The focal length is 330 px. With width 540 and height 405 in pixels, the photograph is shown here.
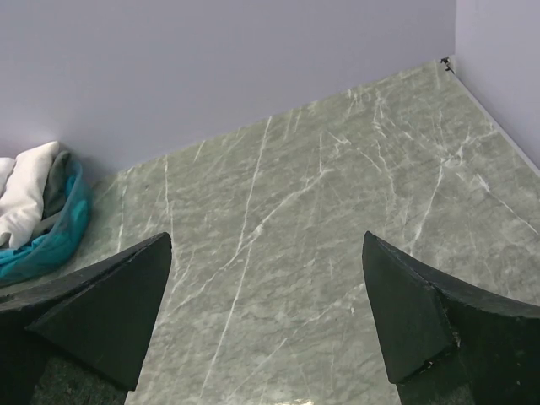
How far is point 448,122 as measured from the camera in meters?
0.50

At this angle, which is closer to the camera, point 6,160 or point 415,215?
point 415,215

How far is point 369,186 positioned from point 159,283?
1.293 feet

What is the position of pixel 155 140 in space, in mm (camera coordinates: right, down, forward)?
(-255, -128, 697)

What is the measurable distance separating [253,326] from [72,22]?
21.36 inches

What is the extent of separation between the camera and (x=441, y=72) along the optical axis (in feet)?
1.90

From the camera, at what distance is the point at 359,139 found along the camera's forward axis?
21.45 inches

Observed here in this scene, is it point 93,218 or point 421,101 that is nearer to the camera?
point 421,101

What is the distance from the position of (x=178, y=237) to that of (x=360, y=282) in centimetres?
30.6

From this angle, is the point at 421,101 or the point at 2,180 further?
the point at 2,180

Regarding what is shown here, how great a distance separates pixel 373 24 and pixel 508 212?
37.3cm

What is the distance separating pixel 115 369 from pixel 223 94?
594mm

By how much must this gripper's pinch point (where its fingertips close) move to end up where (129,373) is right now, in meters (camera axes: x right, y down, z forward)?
(-0.043, 0.038, -0.041)

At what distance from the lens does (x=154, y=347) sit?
1.438 feet

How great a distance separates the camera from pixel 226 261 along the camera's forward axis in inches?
19.10

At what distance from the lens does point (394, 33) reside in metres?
0.57

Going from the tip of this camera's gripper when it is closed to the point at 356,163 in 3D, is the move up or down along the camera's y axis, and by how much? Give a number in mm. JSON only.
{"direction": "up", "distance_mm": 78}

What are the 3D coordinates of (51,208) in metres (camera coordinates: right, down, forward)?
(-0.419, 0.014, 0.611)

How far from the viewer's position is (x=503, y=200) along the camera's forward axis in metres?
0.40

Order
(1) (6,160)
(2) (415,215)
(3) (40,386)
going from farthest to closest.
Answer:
(1) (6,160) → (2) (415,215) → (3) (40,386)

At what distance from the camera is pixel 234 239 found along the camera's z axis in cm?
50.6

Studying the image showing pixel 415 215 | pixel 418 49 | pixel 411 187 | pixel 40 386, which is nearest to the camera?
pixel 40 386

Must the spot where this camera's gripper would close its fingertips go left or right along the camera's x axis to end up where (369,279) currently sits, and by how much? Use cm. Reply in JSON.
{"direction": "right", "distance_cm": 4.3}

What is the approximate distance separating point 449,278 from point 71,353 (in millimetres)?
101

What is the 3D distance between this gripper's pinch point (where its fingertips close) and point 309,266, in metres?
0.30

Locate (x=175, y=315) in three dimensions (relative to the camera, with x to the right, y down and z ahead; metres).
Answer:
(-0.141, 0.158, 0.459)

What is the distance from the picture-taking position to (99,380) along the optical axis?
3.57 inches
